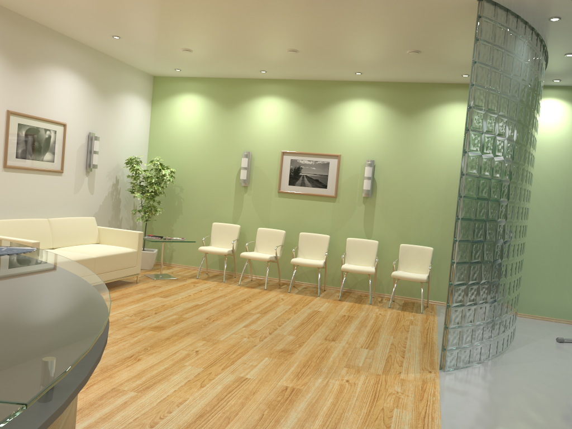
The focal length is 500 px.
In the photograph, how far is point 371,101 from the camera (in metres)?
7.78

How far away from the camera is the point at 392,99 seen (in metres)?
7.69

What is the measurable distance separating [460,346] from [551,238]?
3.42 m

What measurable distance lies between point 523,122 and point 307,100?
3789mm

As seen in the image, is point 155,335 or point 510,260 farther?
point 510,260

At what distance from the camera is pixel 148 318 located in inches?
211

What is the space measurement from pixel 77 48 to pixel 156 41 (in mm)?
1266

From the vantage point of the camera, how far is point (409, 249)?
24.4 ft

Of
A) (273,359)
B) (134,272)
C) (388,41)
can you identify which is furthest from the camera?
(134,272)

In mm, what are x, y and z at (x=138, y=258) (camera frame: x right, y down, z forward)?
(-2114, 635, 7086)

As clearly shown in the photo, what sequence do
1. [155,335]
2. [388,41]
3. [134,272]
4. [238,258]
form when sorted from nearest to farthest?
[155,335]
[388,41]
[134,272]
[238,258]

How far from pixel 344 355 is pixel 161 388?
1.85 meters

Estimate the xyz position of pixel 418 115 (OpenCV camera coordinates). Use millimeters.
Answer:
(2021, -1509, 7579)

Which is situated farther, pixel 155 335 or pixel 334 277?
pixel 334 277

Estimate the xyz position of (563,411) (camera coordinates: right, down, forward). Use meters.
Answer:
(2.15, 1.53, 3.85)

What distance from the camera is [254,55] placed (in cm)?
686

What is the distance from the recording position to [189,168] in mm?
8692

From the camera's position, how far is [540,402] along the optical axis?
399 centimetres

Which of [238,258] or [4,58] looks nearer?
[4,58]

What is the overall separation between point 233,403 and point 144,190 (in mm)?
5380

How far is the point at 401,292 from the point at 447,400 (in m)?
3.89

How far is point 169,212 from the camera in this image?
8821mm

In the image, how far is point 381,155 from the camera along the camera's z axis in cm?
775
